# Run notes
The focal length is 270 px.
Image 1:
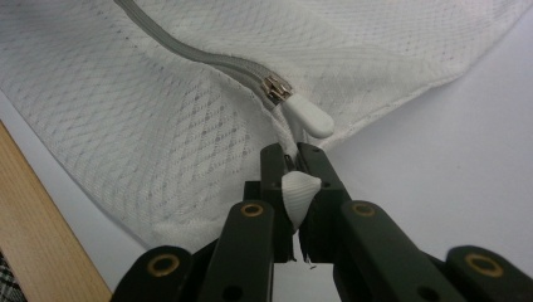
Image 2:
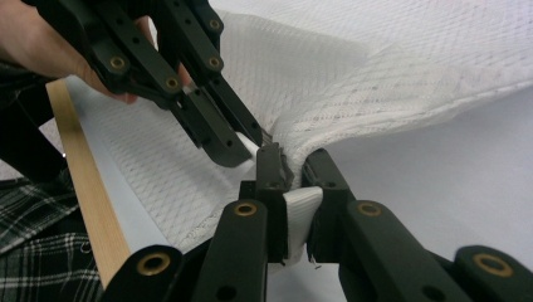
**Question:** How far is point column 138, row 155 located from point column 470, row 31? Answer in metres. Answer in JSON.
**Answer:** {"estimate_m": 0.267}

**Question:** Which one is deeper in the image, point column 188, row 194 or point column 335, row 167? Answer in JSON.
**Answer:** {"estimate": "point column 188, row 194"}

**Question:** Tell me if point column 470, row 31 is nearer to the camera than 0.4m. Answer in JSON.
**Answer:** {"estimate": true}

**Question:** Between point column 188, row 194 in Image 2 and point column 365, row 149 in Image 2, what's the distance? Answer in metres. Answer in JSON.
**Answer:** {"estimate_m": 0.119}

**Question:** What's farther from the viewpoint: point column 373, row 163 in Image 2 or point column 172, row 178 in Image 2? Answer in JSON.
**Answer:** {"estimate": "point column 172, row 178 in Image 2"}

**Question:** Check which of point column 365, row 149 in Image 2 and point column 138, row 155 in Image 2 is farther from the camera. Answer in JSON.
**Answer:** {"estimate": "point column 138, row 155 in Image 2"}

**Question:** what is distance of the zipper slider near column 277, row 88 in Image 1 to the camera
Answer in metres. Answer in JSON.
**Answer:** {"estimate_m": 0.113}

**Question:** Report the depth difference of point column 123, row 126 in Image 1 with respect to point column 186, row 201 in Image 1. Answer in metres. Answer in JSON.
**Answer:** {"estimate_m": 0.025}

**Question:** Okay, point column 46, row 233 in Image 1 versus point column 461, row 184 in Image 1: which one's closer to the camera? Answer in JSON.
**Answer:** {"estimate": "point column 46, row 233 in Image 1"}

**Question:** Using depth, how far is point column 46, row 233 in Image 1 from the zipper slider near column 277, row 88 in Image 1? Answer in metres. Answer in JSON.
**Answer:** {"estimate_m": 0.130}

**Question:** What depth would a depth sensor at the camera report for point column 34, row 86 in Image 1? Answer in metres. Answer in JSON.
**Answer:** {"estimate_m": 0.158}

